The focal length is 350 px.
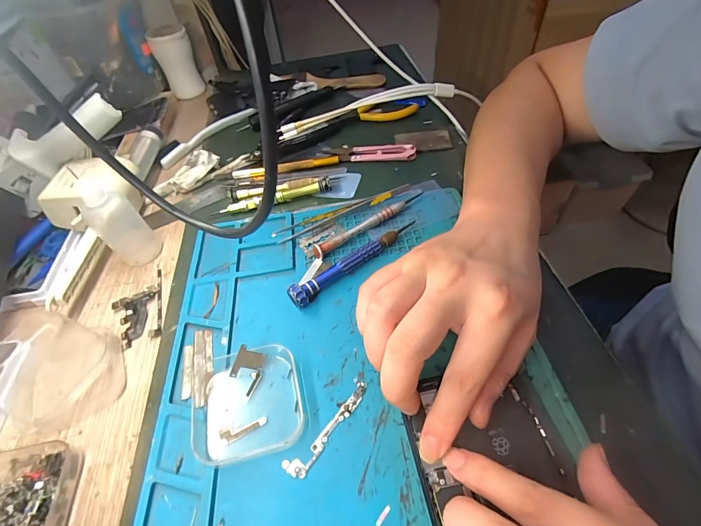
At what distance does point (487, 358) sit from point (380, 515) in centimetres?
9.8

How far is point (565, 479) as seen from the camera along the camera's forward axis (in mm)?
175

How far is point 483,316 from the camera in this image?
17.7cm

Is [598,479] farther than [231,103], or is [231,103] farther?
[231,103]

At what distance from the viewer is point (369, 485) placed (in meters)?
0.19

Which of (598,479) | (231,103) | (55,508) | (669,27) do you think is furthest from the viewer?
(231,103)

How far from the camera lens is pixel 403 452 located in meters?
0.20

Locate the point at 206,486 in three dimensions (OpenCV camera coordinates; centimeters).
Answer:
(-8.0, 12.4, 19.2)

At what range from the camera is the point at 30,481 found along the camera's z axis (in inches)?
7.69

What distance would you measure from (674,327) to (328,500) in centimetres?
33.0

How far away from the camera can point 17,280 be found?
31.4 cm

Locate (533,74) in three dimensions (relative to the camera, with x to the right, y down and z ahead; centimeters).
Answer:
(17.0, -17.6, 32.2)

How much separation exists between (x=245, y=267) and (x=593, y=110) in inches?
12.49

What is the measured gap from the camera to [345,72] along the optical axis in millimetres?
522

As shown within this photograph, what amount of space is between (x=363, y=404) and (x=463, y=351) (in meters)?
0.07

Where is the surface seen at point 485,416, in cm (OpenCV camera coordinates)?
(7.2, 8.2, 18.4)

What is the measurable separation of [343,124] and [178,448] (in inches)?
14.22

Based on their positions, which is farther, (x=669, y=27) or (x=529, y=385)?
(x=669, y=27)

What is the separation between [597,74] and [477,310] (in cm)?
24.7

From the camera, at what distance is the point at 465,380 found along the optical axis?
0.573 feet

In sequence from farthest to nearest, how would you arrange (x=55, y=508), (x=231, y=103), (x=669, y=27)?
(x=231, y=103) > (x=669, y=27) > (x=55, y=508)

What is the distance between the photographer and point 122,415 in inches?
9.02

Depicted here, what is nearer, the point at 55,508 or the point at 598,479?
the point at 598,479
